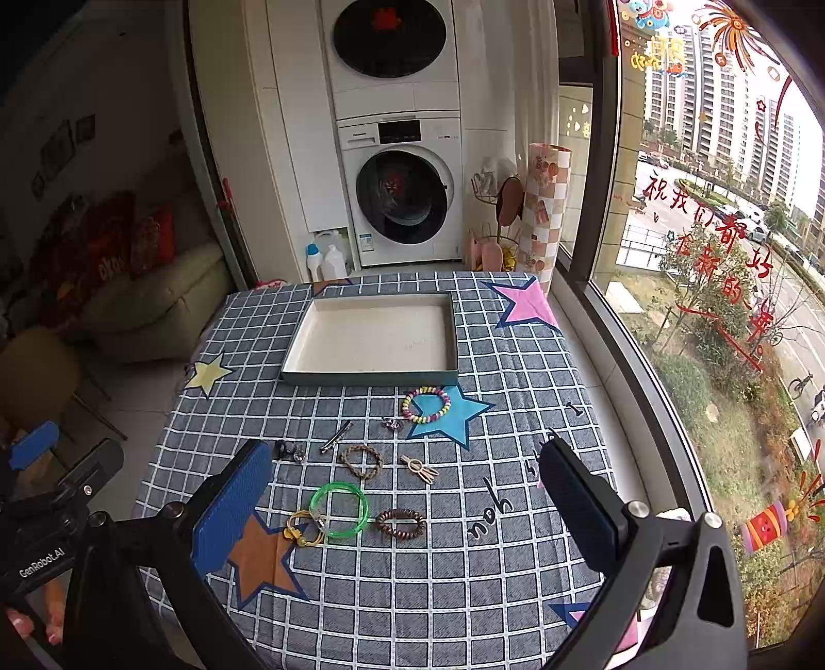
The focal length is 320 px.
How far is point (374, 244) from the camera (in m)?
1.690
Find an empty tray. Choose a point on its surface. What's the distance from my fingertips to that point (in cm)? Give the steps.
Where the fingertips would meet: at (406, 439), depth ≈ 12.9 cm
Empty tray: at (372, 376), depth ≈ 49.2 cm
Forward = object depth − fingertip depth = 49.2 − 12.9 = 36.3 cm
Right of the fingertips ≈ -5.0 cm
Down from the fingertips ≈ 0.2 cm
Distance = √(forward² + right² + down²) = √(36.3² + (-5.0)² + 0.2²) = 36.6 cm
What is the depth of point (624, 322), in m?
1.099
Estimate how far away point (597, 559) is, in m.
0.062
